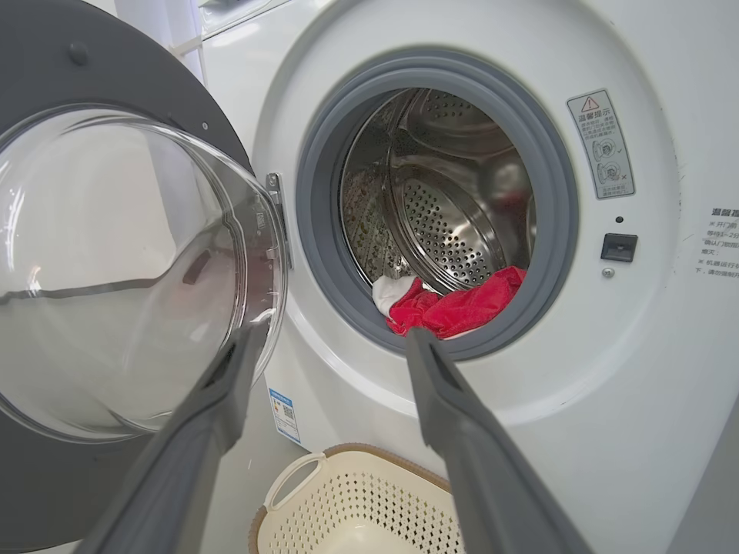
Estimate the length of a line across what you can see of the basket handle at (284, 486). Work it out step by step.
Physical size ≈ 10.5 cm
Edge pixels: (265, 506), (319, 452)
Size in the image = √((319 - 265)² + (506 - 452)²) = 76 px
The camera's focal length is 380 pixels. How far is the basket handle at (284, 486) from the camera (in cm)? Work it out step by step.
Distance = focal length · physical size / size in the image = 380 · 10.5 / 76 = 52.5 cm
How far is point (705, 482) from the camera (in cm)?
29.8
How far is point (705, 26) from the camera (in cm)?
21.1
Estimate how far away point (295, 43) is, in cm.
41.8
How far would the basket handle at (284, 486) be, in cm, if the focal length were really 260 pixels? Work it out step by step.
Distance = focal length · physical size / size in the image = 260 · 10.5 / 76 = 35.9 cm
